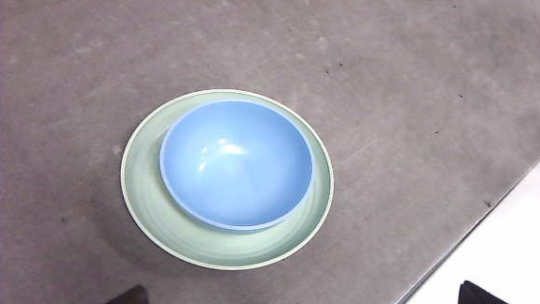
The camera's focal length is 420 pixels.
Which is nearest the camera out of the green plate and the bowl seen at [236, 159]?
the green plate

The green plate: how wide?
approx. 20.1 centimetres

